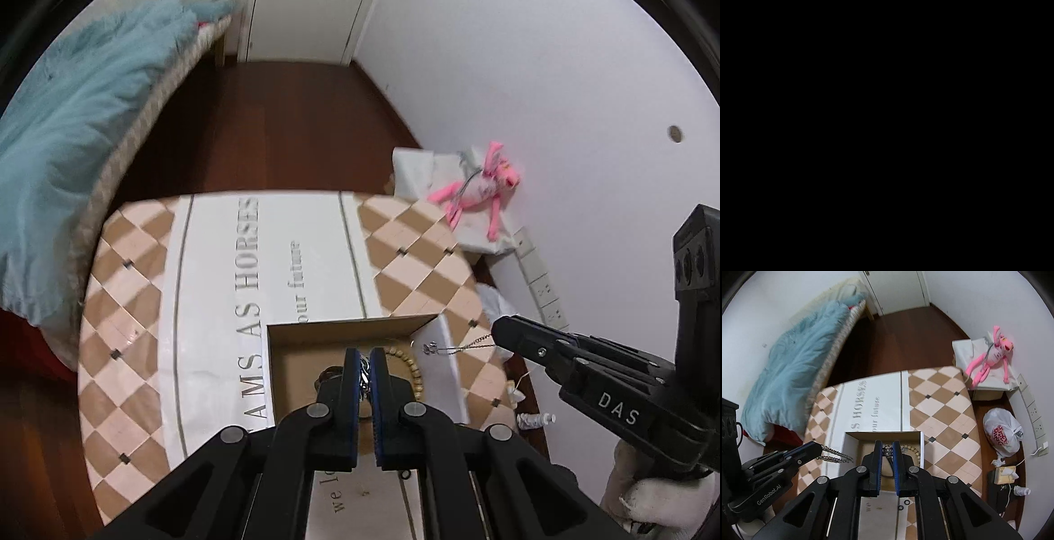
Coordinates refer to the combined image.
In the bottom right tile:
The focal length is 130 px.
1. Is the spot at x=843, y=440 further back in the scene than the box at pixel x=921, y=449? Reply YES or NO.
YES
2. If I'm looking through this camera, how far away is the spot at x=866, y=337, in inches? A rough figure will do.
60
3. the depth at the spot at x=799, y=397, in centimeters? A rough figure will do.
46
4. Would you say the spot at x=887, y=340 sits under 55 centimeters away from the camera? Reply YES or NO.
NO
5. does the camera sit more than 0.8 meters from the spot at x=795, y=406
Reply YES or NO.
NO
